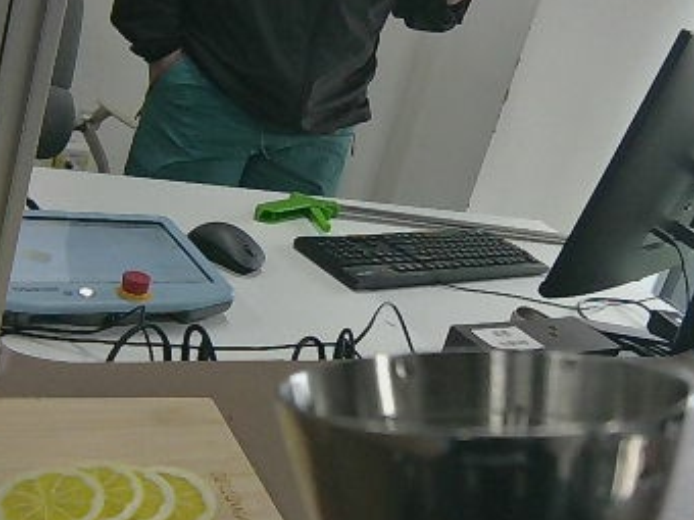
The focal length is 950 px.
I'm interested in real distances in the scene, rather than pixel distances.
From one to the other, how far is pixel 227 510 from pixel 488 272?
920 millimetres

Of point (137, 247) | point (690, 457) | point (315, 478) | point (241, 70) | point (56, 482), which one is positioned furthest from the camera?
point (241, 70)

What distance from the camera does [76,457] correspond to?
1.889 ft

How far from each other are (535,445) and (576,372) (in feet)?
0.27

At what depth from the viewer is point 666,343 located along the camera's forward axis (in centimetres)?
128.3

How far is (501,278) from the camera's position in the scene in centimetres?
145.9

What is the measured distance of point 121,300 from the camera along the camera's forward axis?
975 millimetres

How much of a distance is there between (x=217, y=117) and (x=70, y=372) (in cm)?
100.1

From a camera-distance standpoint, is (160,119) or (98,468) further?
(160,119)

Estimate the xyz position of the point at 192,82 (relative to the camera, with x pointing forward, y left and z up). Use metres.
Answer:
(1.605, 0.259, 0.300)

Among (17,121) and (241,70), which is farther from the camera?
(241,70)

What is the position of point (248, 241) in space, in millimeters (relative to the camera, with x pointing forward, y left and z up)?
(1231, 127, 24)

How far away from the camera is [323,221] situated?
1439 millimetres

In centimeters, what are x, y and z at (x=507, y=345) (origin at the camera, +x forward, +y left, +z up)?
(105.3, -17.8, -9.5)

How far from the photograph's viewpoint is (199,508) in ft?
1.83

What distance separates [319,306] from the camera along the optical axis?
1173 mm

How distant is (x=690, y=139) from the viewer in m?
1.05

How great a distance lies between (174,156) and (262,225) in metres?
0.35

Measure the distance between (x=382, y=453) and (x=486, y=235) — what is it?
1.42 metres

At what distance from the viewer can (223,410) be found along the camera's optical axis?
2.295 feet

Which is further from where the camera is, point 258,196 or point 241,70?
point 241,70

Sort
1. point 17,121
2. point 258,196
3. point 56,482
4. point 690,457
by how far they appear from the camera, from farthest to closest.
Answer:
point 258,196, point 690,457, point 17,121, point 56,482

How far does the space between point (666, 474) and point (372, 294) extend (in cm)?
104.5
